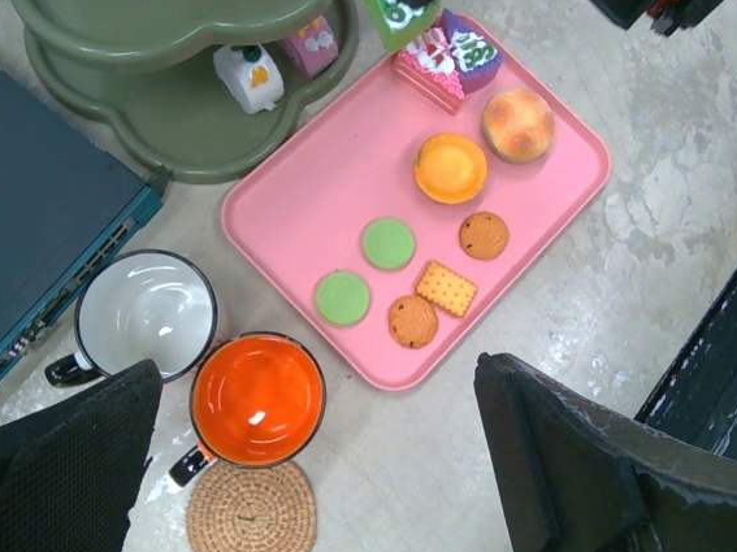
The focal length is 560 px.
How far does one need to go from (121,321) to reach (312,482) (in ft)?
0.632

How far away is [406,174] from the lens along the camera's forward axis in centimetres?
49.2

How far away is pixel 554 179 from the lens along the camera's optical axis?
1.671ft

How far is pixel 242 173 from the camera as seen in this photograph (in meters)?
0.470

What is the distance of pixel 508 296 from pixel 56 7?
394 mm

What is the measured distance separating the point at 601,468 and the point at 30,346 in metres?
0.444

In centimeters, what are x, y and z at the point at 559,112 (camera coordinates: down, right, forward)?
(-15.2, 17.7, 52.0)

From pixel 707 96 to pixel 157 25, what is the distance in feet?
1.672

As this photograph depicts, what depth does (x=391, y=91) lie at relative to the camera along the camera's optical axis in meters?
0.505

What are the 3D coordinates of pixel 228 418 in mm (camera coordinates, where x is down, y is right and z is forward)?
(96, -95, 376)

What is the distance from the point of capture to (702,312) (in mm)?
507

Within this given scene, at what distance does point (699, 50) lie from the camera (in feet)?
1.837

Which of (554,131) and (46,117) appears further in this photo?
(554,131)

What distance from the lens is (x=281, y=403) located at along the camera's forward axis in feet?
1.297

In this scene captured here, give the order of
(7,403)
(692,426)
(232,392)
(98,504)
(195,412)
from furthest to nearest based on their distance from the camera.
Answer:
(692,426) > (7,403) > (232,392) > (195,412) > (98,504)

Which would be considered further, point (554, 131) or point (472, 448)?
point (554, 131)

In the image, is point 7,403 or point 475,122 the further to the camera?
point 475,122

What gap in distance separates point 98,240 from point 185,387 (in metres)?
0.130

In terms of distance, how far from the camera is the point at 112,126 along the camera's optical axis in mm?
455

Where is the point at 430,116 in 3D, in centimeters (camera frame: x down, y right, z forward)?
(-14.5, 5.6, 50.5)

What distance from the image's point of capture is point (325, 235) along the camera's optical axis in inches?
18.64

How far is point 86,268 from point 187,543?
0.729ft

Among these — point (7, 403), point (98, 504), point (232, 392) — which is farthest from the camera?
point (7, 403)
